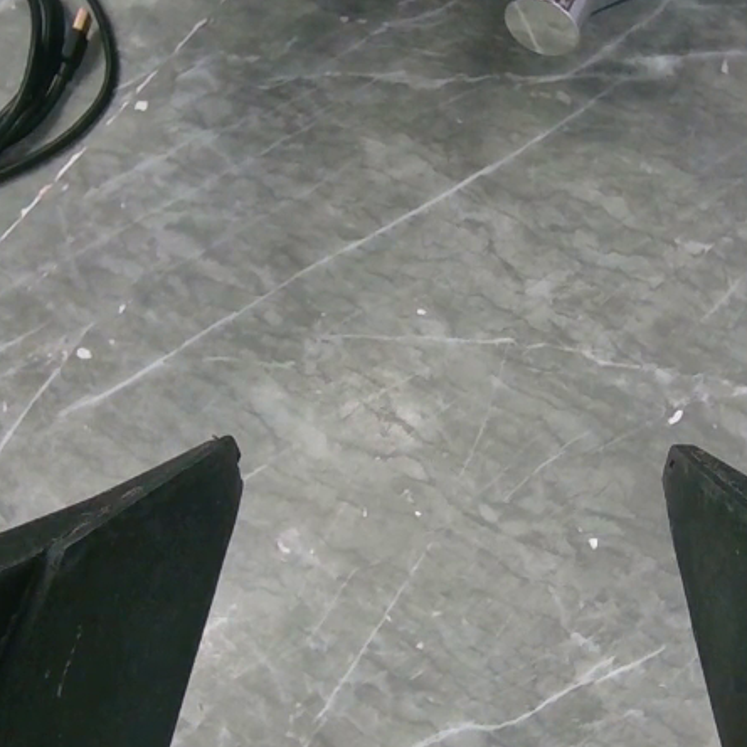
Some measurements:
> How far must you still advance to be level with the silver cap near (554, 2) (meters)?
It's 0.222 meters.
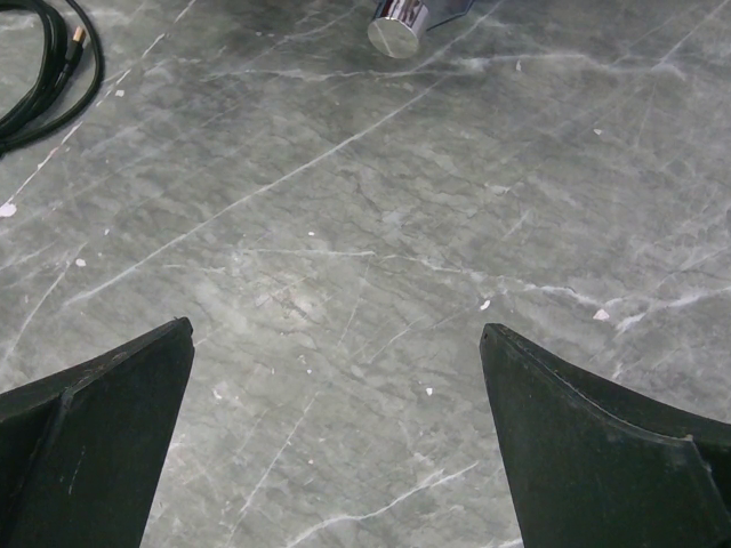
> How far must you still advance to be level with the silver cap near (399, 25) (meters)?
It's 0.220 meters.
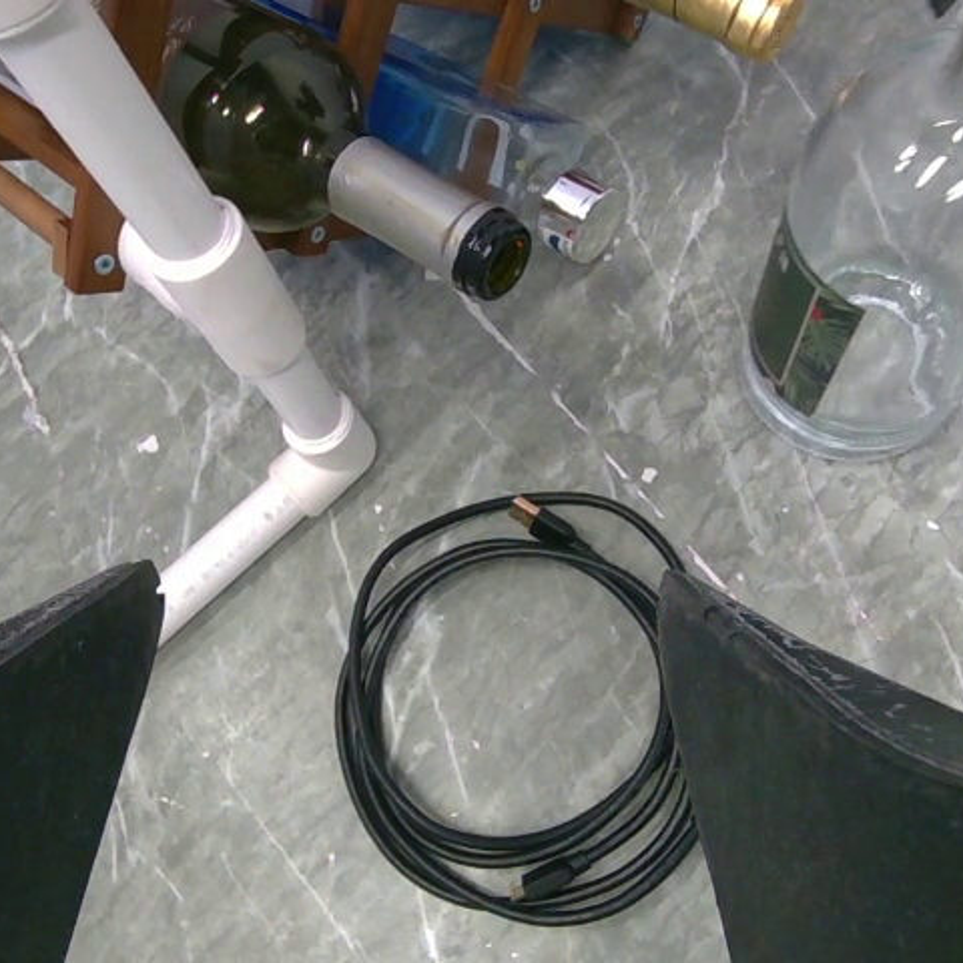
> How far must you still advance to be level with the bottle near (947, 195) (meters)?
It's 0.144 meters.
